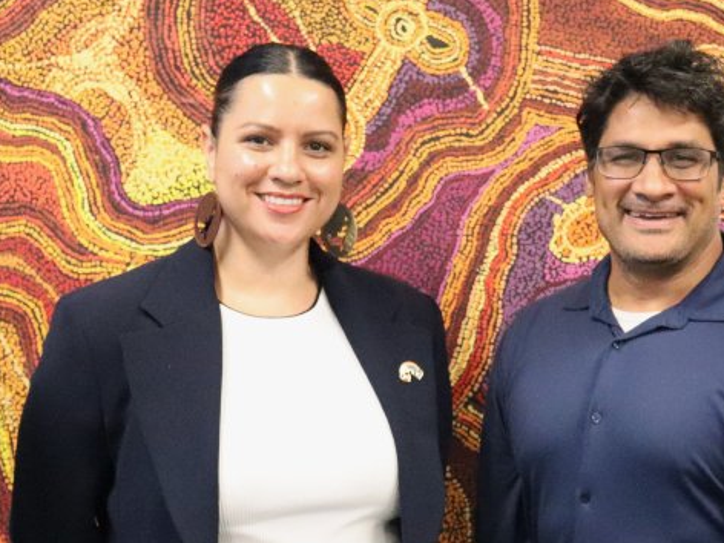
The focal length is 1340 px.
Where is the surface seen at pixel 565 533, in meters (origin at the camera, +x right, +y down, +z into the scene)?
(0.29, 0.37, 1.85)

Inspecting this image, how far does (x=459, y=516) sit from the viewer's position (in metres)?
2.31

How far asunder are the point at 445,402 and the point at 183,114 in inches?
28.3

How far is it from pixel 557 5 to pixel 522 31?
0.07 m

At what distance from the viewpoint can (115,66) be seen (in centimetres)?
240

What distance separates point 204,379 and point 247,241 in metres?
0.24

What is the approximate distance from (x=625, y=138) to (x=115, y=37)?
97 centimetres

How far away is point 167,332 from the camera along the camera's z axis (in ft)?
6.16

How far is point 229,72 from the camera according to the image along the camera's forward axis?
1.99m

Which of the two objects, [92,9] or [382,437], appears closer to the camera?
[382,437]

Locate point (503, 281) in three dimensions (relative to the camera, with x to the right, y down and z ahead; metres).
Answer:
(0.25, 0.02, 2.31)

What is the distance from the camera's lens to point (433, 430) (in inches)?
76.1

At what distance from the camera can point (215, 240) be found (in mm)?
1994

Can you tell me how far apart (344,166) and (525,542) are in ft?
2.19

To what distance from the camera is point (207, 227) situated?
6.59 feet

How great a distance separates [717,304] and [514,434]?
0.35 m

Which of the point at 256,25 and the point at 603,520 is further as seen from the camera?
the point at 256,25

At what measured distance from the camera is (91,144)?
240cm

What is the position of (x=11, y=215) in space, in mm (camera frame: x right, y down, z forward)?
(-619, -97, 2413)

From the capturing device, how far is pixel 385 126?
7.65 ft
